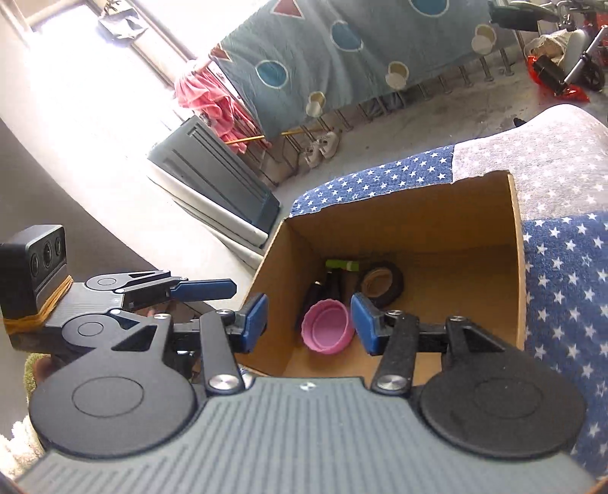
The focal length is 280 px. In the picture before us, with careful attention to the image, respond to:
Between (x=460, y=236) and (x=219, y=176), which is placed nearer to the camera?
(x=460, y=236)

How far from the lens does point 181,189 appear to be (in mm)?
1303

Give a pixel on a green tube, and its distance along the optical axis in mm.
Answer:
(342, 265), 477 mm

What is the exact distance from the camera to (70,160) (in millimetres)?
834

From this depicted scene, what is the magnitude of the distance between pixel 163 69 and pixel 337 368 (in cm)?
273.1

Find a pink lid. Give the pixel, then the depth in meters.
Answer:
[326, 327], 0.416 meters

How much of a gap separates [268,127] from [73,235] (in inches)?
65.71

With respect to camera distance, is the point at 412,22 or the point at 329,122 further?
the point at 329,122

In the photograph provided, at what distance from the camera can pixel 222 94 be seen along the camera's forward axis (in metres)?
2.04

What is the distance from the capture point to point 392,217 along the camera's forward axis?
14.60 inches

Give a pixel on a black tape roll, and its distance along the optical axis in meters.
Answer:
(382, 283), 0.409 meters

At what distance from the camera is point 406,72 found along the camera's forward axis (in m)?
1.54

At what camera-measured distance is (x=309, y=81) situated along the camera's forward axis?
1.79 meters

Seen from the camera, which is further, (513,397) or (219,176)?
(219,176)

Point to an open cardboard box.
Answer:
[516, 266]

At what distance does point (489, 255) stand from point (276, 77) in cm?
194.3

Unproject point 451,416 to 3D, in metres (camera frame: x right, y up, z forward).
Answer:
(0.029, -0.037, 0.044)

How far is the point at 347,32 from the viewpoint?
144.2 cm

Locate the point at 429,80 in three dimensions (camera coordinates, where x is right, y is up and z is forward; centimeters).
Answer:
(83.1, 104.7, 161.9)

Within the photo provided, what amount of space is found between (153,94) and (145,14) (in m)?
0.86

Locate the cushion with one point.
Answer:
(562,288)

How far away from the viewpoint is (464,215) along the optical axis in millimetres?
315
